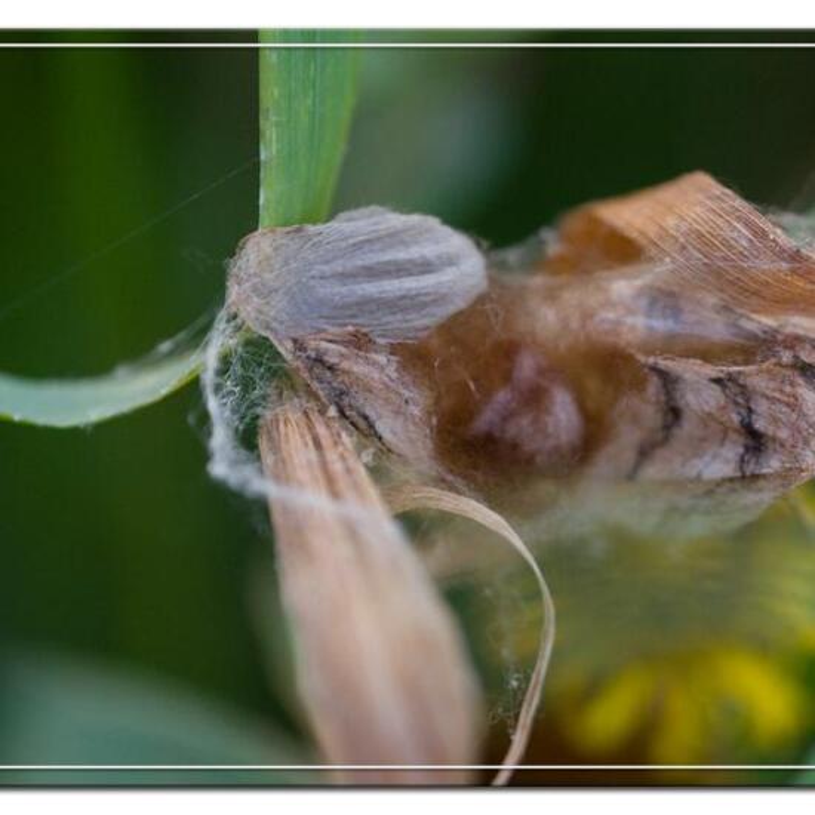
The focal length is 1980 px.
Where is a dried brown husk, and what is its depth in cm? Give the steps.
Location: (363, 617)
Edges: (289, 403), (426, 783)
Span in the image = √((426 - 289)² + (783 - 403)²) = 404 px
Actual span ≈ 2.4 cm
Depth = focal length × actual span / span in the image = 1980 × 2.4 / 404 = 11.8 cm
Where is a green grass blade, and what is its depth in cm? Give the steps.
Location: (303, 123)
Edges: (291, 224), (313, 31)
Span in the image = √((313 - 291)² + (224 - 31)²) = 194 px
Actual span ≈ 1.4 cm
Depth = focal length × actual span / span in the image = 1980 × 1.4 / 194 = 14.3 cm
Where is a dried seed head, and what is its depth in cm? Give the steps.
Location: (356, 274)
Edges: (231, 283), (483, 265)
Span in the image = √((483 - 231)² + (283 - 265)²) = 253 px
Actual span ≈ 1.8 cm
Depth = focal length × actual span / span in the image = 1980 × 1.8 / 253 = 14.1 cm
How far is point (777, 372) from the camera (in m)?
0.138
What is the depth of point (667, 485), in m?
0.146
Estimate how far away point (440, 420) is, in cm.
13.9
